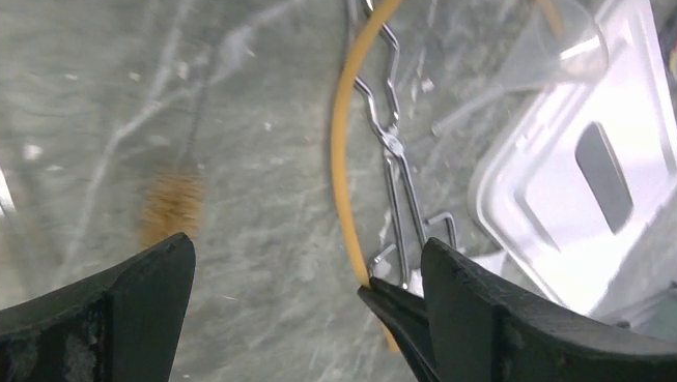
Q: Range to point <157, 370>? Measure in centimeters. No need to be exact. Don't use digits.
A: Eleven centimetres.
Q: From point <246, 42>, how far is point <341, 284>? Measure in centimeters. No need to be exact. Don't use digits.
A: Sixteen centimetres.
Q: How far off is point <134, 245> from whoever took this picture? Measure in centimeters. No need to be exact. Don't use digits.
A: Twenty centimetres.
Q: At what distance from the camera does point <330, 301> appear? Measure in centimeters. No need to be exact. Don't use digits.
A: Twenty-nine centimetres.
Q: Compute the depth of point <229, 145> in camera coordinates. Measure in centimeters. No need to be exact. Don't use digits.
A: Twenty-one centimetres.
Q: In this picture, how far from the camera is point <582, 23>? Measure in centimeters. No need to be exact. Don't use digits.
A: Thirty-three centimetres.
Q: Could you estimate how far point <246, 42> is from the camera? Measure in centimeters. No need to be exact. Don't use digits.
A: Twenty centimetres.
